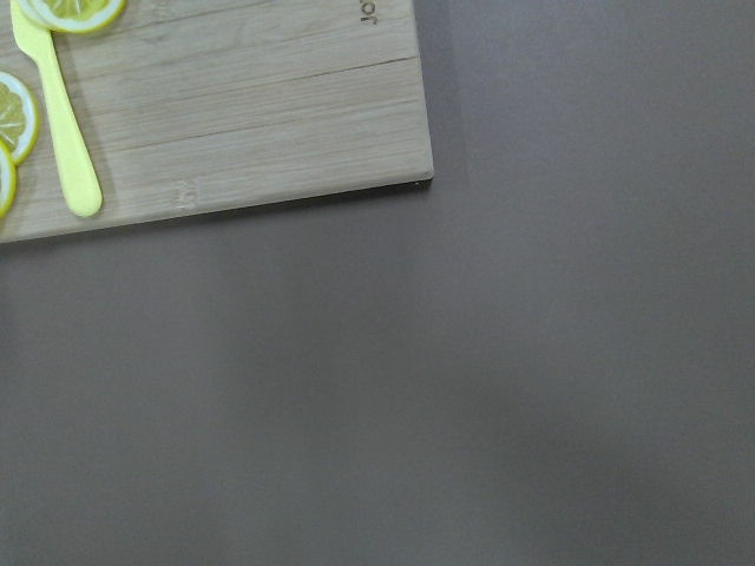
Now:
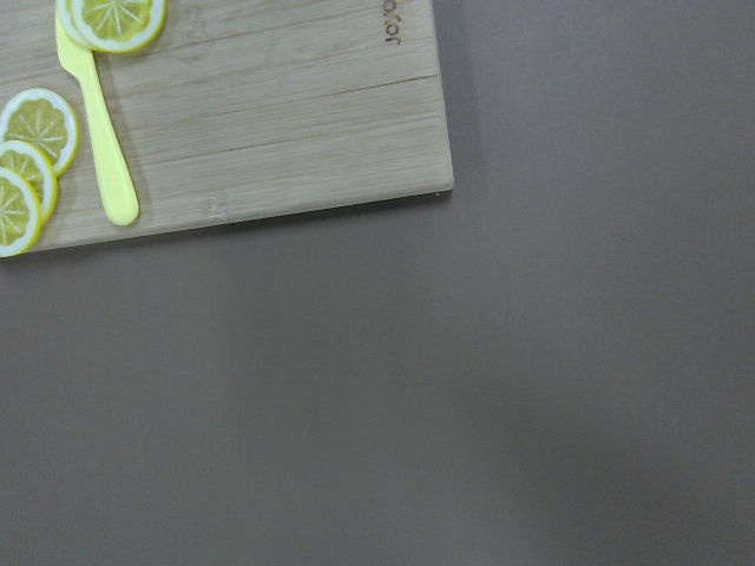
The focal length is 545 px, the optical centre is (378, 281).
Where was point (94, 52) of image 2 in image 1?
[53, 32]
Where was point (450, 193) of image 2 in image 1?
[429, 183]
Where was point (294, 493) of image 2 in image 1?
[269, 494]
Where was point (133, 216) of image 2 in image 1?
[96, 207]
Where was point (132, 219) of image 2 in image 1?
[95, 210]
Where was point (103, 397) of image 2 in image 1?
[69, 397]
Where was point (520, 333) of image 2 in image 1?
[503, 328]
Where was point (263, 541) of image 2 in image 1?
[238, 544]
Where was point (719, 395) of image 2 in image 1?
[707, 391]
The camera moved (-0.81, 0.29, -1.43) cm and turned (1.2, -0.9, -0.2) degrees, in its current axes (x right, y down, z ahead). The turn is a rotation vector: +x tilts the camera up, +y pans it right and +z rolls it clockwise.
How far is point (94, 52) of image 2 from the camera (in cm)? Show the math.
In image 1: (53, 32)
Lens distortion: small
With the camera's turn undone = (53, 32) rotated by (-1.2, 0.9, 0.2) degrees = (68, 47)
Shift in x = 68 - 94 = -26 px
Pixels from centre = 68 - 378 = -310 px
Depth = (focal length * move right - pixels from centre * move ahead) / shift = (545 * (-0.81) - (-310) * (-1.43)) / (-26) = (-441.45 - 443.3) / (-26) = -884.75 / (-26) = 34.0 cm
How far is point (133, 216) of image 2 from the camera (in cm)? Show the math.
In image 1: (96, 207)
Lens distortion: small
With the camera's turn undone = (96, 207) rotated by (-1.2, 0.9, 0.2) degrees = (108, 218)
Shift in x = 108 - 133 = -25 px
Pixels from centre = 108 - 378 = -270 px
Depth = (focal length * move right - pixels from centre * move ahead) / shift = (545 * (-0.81) - (-270) * (-1.43)) / (-25) = (-441.45 - 386.1) / (-25) = -827.55 / (-25) = 33.1 cm
